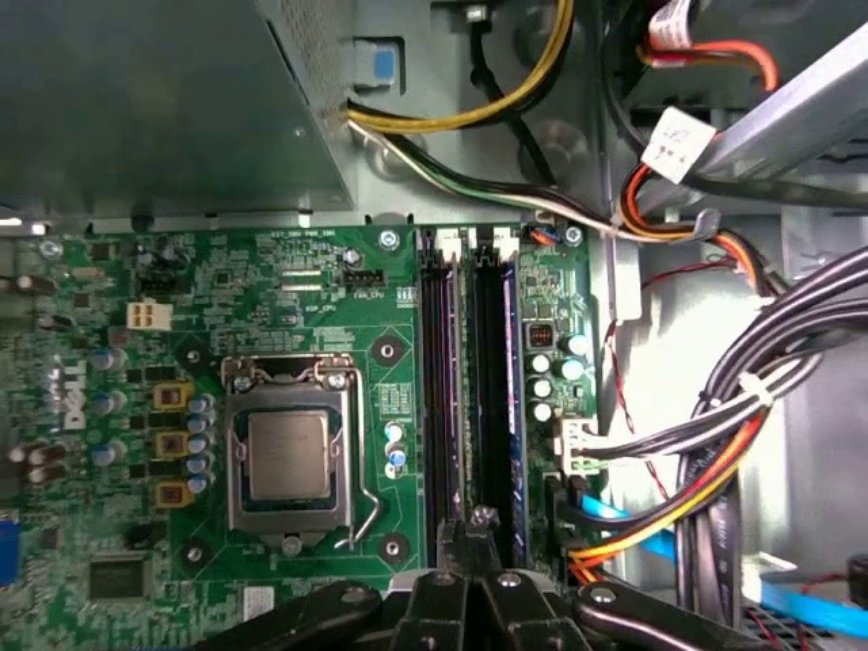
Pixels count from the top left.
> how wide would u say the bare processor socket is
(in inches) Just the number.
1.2
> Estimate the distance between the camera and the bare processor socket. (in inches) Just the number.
7.9
